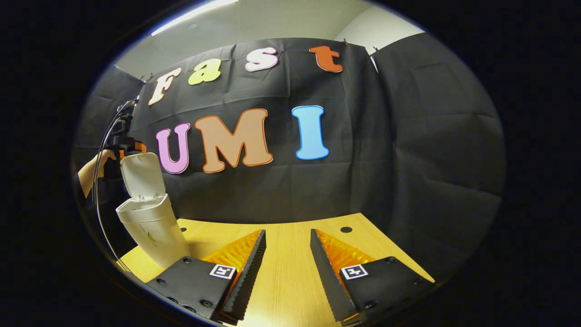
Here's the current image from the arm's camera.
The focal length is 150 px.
Q: Tell me how far into the scene point [331, 106] sits, measured from the camera. [centimetres] Roughly is fine.
A: 56 centimeters.
Q: Tell me how far into the scene point [279, 184] sits, measured from the camera. [centimetres] Roughly is fine.
A: 63 centimeters.
Q: Tell me how far into the scene point [257, 113] sits, measured from the camera. [centimetres] Roughly is fine.
A: 55 centimeters.
Q: Tell me how far into the scene point [207, 198] sits, measured from the camera. [centimetres] Roughly is fine.
A: 64 centimeters.
Q: Tell me how far into the scene point [361, 243] sits, measured from the camera. [centimetres] Roughly is fine.
A: 42 centimeters.
Q: Tell me how far into the scene point [254, 119] sits, measured from the camera. [centimetres] Roughly is fine.
A: 56 centimeters.
Q: Tell me how far into the scene point [282, 225] sits, measured from the camera. [centimetres] Roughly is fine.
A: 62 centimeters.
Q: Q: distance between point [331, 106] and point [361, 243] in centimetres? Roughly is fine.
A: 63 centimeters.
